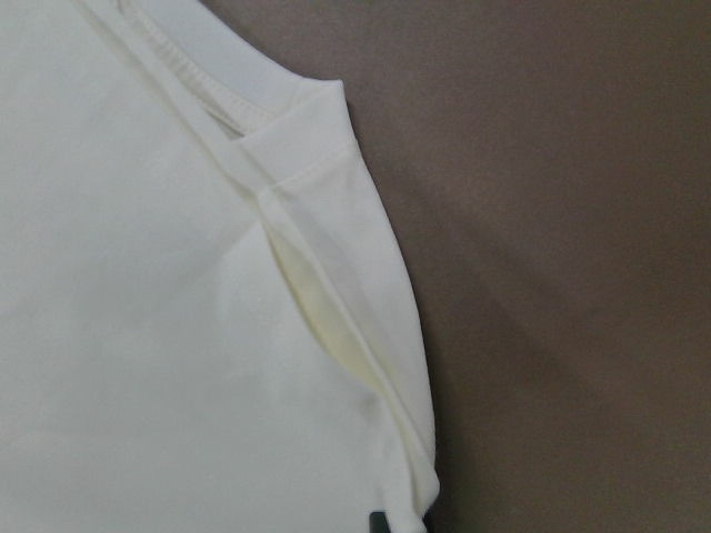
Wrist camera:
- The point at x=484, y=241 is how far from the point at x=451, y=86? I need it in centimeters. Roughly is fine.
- about 6cm
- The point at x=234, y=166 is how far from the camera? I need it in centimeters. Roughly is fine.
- about 19cm
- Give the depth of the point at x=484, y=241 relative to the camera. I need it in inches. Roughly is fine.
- about 7in
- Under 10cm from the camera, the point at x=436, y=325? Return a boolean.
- false
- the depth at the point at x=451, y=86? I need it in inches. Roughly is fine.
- about 7in
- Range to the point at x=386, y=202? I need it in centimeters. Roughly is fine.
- about 18cm
